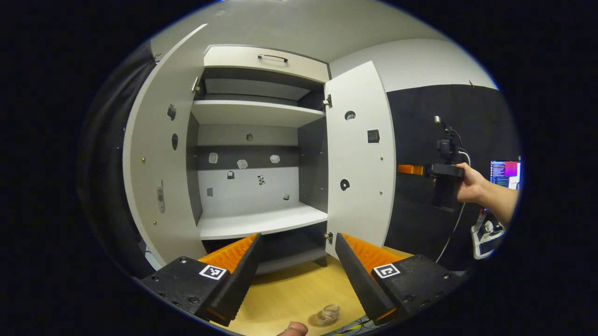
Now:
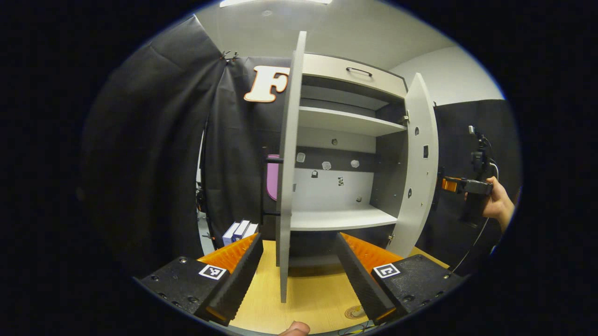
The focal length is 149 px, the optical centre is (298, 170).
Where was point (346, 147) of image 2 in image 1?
[264, 141]
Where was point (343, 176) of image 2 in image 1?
[263, 174]
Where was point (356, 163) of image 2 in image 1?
[276, 158]
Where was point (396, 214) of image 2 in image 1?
[326, 210]
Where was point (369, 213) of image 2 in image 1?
[300, 211]
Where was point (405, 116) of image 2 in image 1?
[324, 101]
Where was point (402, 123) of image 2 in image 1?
[322, 109]
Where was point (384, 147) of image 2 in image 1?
[305, 137]
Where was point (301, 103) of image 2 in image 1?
[214, 99]
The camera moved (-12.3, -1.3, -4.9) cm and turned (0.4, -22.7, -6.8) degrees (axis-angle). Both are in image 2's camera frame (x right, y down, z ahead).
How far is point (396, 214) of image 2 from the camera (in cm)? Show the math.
Same point in image 1: (326, 210)
Lens distortion: too large to triangulate
Depth ≈ 51.5 cm
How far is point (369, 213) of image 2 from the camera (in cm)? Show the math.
Same point in image 1: (300, 211)
Lens distortion: too large to triangulate
Depth ≈ 62.3 cm
